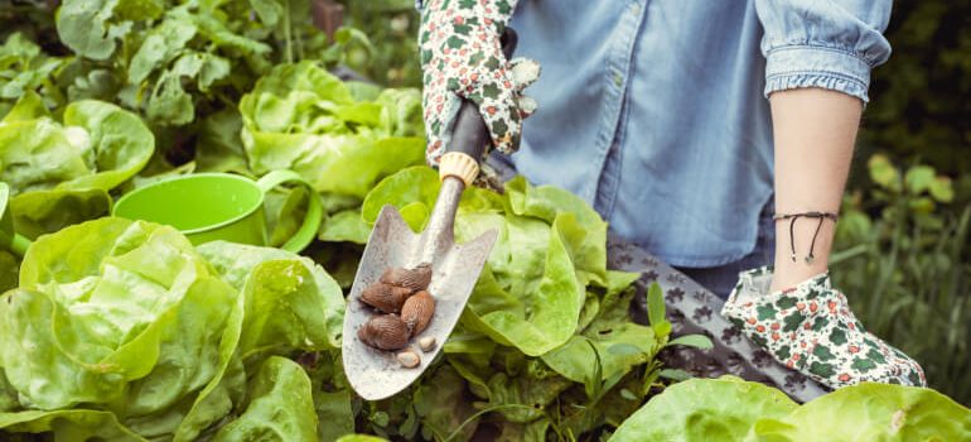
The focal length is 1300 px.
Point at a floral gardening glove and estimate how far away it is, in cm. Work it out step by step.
Pixel: (815, 332)
Edges: (732, 292), (923, 385)
Span in pixels = sqrt((923 - 732)^2 + (385 - 292)^2) = 212 px
Physical span: about 16.4 cm
Depth = focal length * physical span / span in pixels = 1300 * 16.4 / 212 = 100.6 cm
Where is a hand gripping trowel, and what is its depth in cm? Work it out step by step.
Pixel: (415, 253)
Edges: (367, 399), (513, 33)
Span in pixels = sqrt((513 - 367)^2 + (399 - 33)^2) = 394 px
Physical span: about 30.1 cm
Depth = focal length * physical span / span in pixels = 1300 * 30.1 / 394 = 99.3 cm
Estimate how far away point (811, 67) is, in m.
0.983
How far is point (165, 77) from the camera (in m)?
1.279
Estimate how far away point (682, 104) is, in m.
1.217
